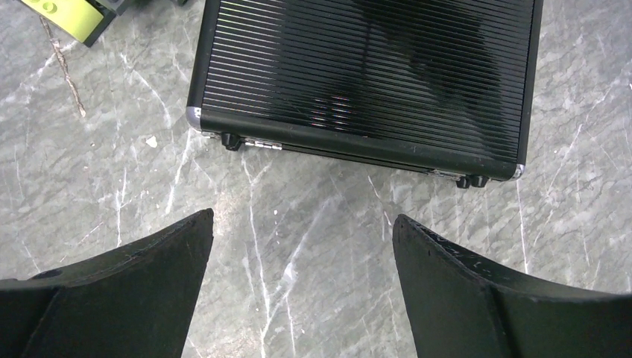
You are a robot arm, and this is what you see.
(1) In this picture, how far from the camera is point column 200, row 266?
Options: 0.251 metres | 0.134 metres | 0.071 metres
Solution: 0.134 metres
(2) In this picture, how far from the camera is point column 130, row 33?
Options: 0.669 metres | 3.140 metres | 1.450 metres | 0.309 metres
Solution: 0.309 metres
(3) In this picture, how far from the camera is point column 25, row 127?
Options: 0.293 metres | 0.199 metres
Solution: 0.293 metres
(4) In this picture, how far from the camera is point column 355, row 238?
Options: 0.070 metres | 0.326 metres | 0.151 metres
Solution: 0.326 metres
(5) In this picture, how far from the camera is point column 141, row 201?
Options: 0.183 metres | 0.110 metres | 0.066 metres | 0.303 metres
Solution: 0.303 metres
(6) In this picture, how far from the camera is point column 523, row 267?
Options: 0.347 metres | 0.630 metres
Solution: 0.347 metres
